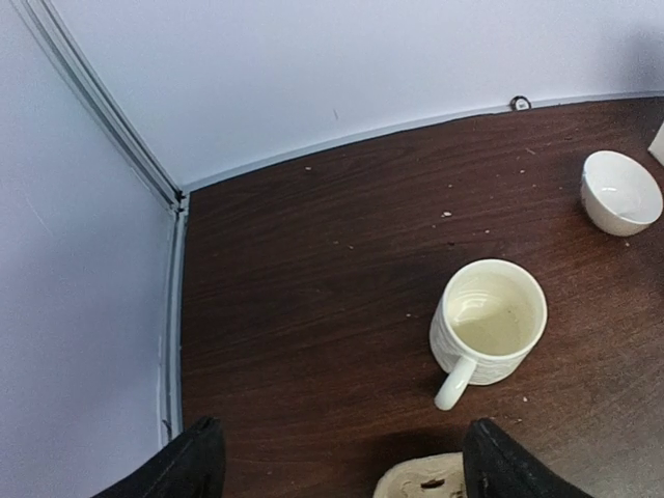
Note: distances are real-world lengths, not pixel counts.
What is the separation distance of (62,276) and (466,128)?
1.884 feet

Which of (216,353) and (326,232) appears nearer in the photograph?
(216,353)

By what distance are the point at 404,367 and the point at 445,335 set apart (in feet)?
0.269

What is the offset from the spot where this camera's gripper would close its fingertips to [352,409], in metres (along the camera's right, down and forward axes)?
(0.010, 0.096, 0.231)

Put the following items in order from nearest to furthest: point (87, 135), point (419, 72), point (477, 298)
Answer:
point (477, 298) < point (87, 135) < point (419, 72)

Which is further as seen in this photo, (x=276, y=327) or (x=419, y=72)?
(x=419, y=72)

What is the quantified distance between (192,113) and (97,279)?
0.895ft

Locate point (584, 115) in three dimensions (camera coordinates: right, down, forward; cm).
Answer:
(42.9, -25.3, 47.8)

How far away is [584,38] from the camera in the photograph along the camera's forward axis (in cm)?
42.0

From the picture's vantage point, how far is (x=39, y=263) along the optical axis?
0.254 metres

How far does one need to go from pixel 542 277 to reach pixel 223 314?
37.9cm

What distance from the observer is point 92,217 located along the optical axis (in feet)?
1.154

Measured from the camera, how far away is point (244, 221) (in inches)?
18.73

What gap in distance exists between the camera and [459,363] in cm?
25.9

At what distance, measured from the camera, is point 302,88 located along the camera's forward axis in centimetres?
46.1

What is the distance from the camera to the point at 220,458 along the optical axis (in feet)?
0.297

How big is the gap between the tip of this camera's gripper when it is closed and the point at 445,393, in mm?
188

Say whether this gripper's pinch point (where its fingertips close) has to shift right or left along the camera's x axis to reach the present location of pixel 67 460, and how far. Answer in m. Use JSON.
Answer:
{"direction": "left", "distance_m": 0.249}

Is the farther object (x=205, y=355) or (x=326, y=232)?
(x=326, y=232)

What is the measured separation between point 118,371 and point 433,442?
1.139ft

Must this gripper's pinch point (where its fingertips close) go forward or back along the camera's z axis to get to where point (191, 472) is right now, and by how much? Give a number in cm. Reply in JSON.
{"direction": "back", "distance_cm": 2.3}

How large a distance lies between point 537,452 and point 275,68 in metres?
0.554

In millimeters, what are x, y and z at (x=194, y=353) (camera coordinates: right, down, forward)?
(-176, 113, 384)

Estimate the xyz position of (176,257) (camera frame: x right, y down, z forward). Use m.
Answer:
(-0.244, -0.002, 0.480)

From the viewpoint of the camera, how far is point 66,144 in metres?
0.315

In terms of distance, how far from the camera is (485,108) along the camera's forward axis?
0.533 m

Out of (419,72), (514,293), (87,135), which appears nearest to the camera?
(514,293)
